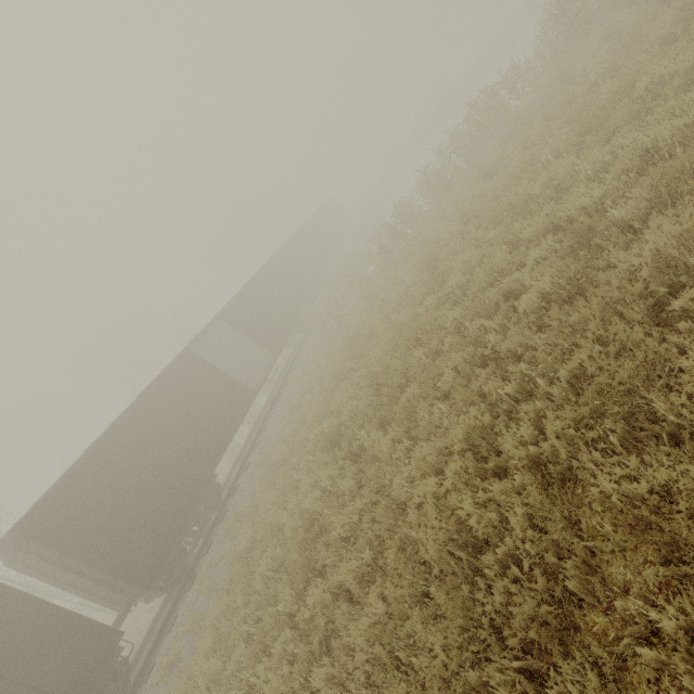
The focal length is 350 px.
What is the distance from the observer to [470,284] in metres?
7.78

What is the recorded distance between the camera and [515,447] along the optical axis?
13.4 ft

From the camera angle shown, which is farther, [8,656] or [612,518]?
[8,656]

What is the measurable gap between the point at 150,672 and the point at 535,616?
10739mm

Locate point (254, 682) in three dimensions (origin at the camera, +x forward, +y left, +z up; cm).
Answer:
(562, 150, -544)

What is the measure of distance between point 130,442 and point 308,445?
6289 mm

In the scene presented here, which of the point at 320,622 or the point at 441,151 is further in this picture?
the point at 441,151

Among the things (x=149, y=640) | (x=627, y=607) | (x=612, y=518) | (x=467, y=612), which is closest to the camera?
(x=627, y=607)

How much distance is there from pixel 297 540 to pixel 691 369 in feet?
21.0

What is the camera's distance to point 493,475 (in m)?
4.37

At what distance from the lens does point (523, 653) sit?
9.98 ft

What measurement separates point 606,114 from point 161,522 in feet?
48.5

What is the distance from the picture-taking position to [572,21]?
1161 cm

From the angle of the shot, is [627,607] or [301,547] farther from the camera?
[301,547]

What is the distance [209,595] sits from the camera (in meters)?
9.29

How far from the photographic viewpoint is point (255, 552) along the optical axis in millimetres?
8938

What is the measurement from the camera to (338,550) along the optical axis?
581 centimetres

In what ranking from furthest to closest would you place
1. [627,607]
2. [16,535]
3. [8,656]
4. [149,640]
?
1. [149,640]
2. [16,535]
3. [8,656]
4. [627,607]

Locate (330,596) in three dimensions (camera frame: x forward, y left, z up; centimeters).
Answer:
(509, 25, -366)

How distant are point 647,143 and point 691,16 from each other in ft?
11.6

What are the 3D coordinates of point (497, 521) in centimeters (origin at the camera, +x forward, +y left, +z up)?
(374, -162, -187)
